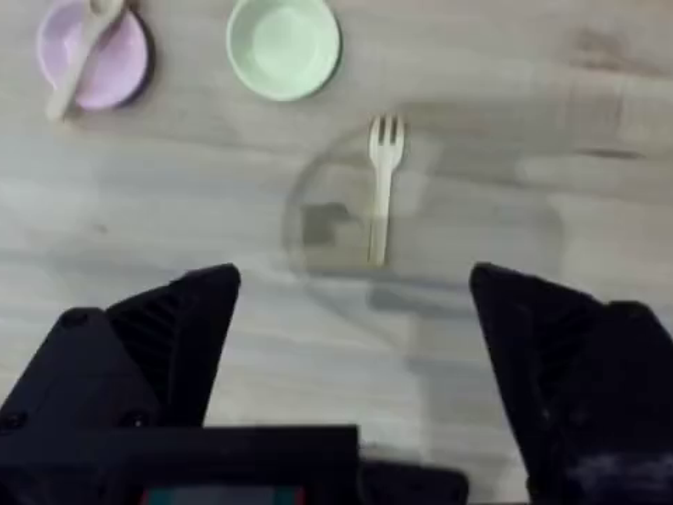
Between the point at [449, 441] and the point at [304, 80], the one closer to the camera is the point at [304, 80].
